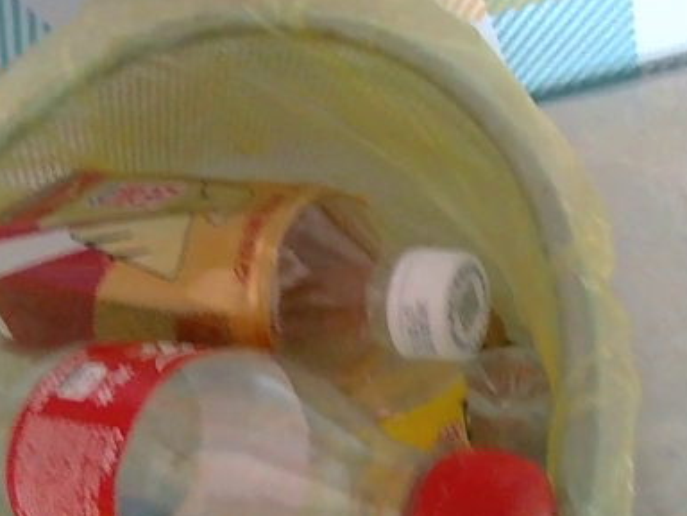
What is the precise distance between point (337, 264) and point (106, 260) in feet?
0.242

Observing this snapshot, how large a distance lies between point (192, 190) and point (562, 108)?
348 mm

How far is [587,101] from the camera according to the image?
493 millimetres

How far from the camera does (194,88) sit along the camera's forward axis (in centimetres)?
27.0

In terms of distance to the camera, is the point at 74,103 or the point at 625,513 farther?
the point at 74,103

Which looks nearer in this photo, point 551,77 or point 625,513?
point 625,513

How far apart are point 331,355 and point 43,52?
0.537ft

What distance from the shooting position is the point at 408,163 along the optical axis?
0.259 metres

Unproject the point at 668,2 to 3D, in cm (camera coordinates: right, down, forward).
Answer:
(20.7, -16.2, 44.2)

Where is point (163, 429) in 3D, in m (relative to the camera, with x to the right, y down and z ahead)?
(-0.039, 0.037, 0.154)

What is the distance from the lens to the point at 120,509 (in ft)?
0.491

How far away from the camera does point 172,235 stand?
0.713ft

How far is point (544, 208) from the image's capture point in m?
0.166

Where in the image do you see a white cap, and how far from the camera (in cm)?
(439, 305), 17.1 cm

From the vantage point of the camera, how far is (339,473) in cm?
14.7

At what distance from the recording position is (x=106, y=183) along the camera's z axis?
254 millimetres

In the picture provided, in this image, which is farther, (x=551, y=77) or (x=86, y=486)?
(x=551, y=77)

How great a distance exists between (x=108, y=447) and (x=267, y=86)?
0.484ft
